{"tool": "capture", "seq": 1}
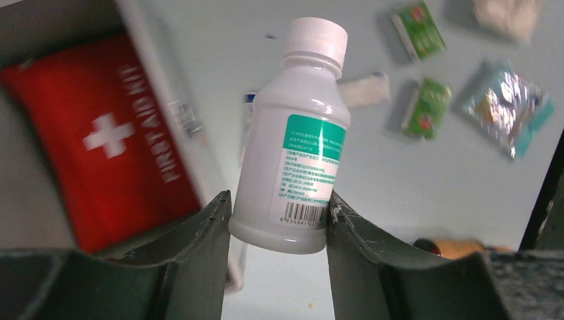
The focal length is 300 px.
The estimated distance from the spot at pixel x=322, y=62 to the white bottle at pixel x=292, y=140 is 3.7 centimetres.
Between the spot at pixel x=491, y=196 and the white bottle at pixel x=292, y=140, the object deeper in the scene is the spot at pixel x=491, y=196.
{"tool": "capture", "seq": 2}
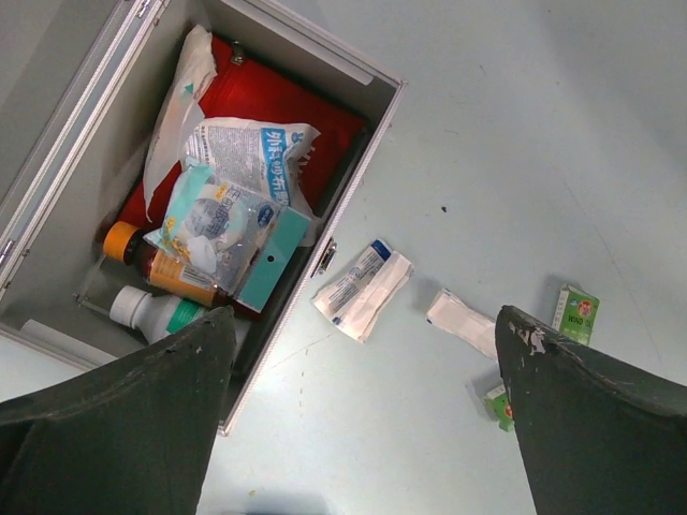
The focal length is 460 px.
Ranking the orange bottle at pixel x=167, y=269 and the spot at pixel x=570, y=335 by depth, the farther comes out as the spot at pixel x=570, y=335.
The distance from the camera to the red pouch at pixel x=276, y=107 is 35.5 centimetres.
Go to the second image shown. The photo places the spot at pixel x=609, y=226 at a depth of 43.9 centimetres.
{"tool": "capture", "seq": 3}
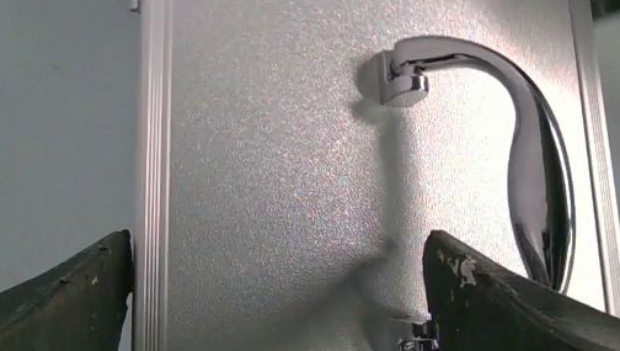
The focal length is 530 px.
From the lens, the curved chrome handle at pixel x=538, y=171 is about 14.5 centimetres away.
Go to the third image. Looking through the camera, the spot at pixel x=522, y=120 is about 15.0 centimetres away.
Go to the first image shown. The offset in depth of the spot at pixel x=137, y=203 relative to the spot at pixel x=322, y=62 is 15.2 centimetres.
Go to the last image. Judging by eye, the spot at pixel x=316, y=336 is 15.0 centimetres from the camera.
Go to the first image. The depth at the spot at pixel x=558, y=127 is 35.6 centimetres.
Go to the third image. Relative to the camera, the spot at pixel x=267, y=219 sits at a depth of 15.2 centimetres.
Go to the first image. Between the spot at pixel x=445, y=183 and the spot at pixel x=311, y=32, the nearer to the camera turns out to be the spot at pixel x=311, y=32.
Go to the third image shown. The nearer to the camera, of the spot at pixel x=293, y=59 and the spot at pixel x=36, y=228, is the spot at pixel x=293, y=59.
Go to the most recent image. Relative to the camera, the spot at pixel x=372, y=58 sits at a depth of 17.2 centimetres.
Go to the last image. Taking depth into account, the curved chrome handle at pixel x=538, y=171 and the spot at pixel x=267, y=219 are 7.5 centimetres apart.
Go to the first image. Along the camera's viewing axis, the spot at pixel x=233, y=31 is 31.6 centimetres out.
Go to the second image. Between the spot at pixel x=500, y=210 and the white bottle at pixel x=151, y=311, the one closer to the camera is the white bottle at pixel x=151, y=311.
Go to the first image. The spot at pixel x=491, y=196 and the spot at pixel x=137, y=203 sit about 39.4 centimetres from each other.
